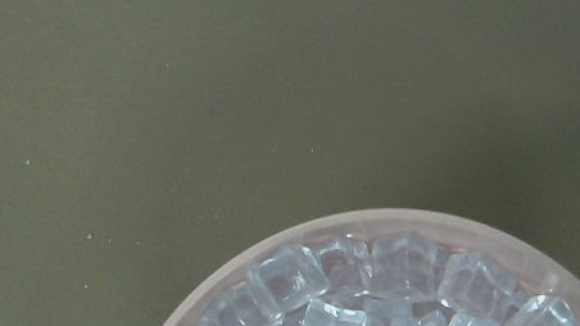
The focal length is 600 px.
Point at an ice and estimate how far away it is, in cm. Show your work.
Position in the image: (284, 283)
Edges: (255, 299), (317, 260)
Apparent size = √((317 − 255)² + (299 − 260)²) = 73 px
Physical size ≈ 2.7 cm
Depth = focal length × physical size ÷ apparent size = 600 × 2.7 ÷ 73 = 22.2 cm
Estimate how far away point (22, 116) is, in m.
0.308
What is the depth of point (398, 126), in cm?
31.1
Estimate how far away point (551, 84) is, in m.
0.313
